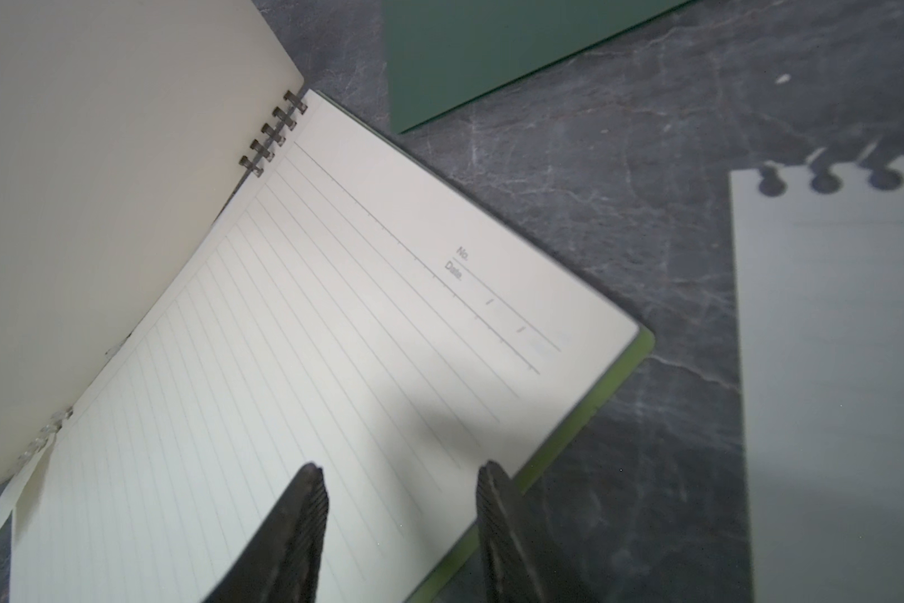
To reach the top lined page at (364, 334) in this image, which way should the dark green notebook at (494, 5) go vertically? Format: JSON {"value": "down"}
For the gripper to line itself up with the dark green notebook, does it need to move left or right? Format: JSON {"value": "right"}
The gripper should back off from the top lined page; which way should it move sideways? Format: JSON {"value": "right"}
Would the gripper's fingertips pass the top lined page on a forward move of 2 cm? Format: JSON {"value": false}
